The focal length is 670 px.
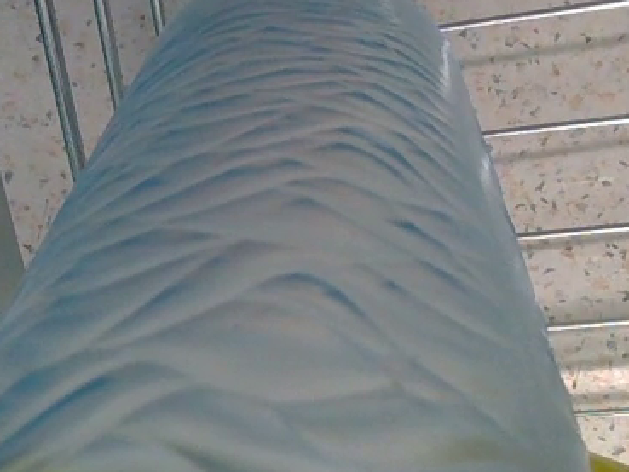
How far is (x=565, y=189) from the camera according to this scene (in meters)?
0.220

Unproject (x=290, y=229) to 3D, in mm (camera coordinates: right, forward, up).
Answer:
(-3, 72, 1)

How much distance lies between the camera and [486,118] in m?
0.214

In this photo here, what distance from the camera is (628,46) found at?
208 mm

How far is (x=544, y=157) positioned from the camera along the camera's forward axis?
218 mm

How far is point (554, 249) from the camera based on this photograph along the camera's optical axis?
0.226 m

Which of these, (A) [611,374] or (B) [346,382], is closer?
(B) [346,382]

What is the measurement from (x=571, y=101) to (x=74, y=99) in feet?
0.521

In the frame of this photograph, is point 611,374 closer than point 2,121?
No

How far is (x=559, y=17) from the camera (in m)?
0.206

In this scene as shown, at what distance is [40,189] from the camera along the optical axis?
0.736 feet

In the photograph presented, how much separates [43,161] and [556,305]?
0.182 m

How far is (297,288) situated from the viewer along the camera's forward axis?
0.219 ft

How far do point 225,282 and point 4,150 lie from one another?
0.187 metres

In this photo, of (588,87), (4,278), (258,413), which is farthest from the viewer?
(4,278)

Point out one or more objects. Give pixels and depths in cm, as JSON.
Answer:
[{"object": "blue cup", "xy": [258, 307], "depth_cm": 6.4}]

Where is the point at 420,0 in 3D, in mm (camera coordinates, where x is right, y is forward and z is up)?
(31, 205, 71)

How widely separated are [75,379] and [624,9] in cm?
20.0
